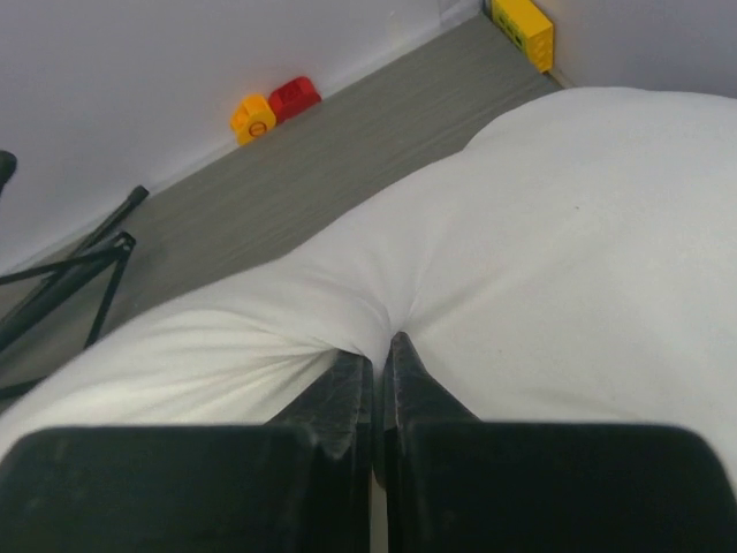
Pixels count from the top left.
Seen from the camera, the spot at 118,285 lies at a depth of 60.0cm.
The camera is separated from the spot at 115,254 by 54.5cm.
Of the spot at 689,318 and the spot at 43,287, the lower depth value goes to the spot at 689,318.
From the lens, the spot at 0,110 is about 53.0cm away.
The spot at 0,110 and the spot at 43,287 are 19.7cm apart.
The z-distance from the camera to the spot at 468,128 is 55.4cm.
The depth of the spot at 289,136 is 62.6cm.
